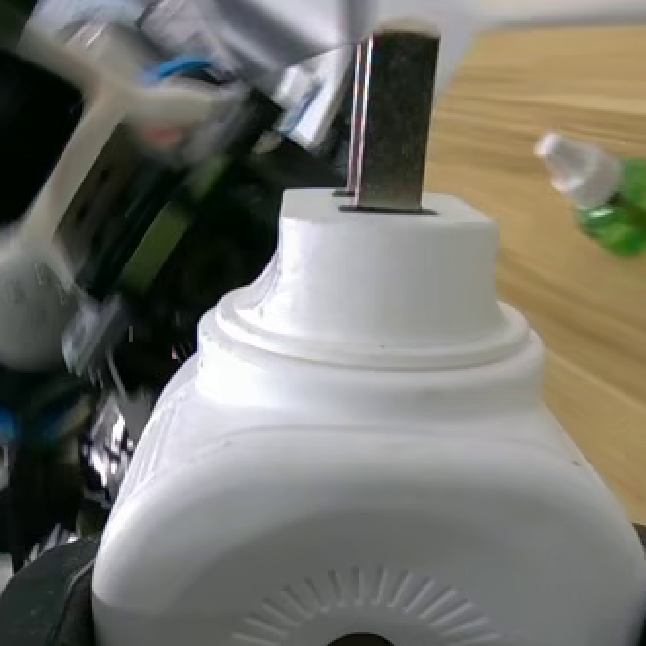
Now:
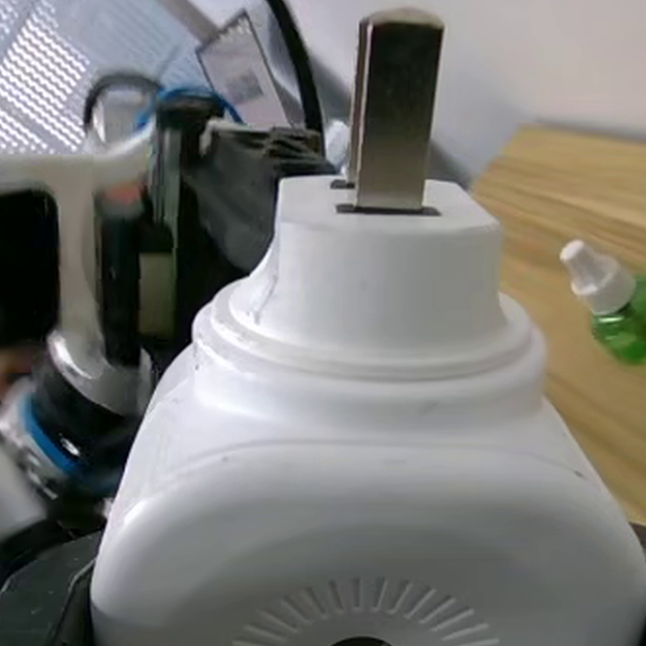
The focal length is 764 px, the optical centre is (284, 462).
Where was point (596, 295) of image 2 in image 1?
[581, 190]
